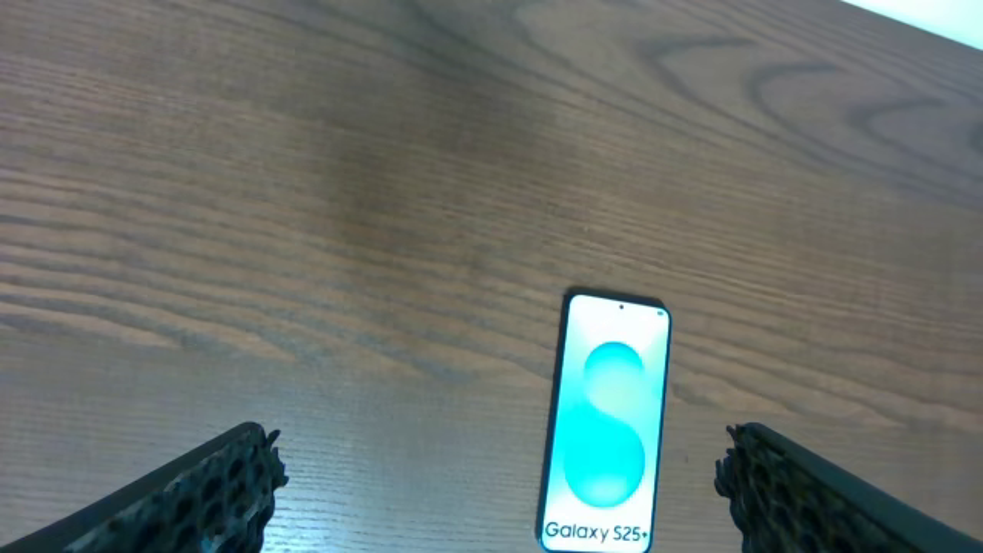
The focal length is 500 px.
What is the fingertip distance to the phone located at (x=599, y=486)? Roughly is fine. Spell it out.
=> Twenty-four centimetres.
